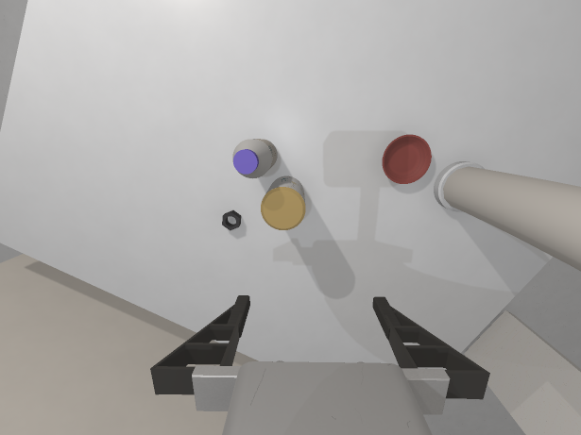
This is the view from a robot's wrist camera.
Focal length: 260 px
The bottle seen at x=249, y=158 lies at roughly 323 mm from the camera.
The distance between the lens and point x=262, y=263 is 539 mm.
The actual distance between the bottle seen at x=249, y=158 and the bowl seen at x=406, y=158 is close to 296 mm.
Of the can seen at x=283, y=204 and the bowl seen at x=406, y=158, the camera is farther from the bowl.
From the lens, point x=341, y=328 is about 578 mm away.
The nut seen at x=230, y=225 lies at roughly 508 mm from the camera.
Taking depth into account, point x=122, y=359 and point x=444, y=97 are 837 mm apart.
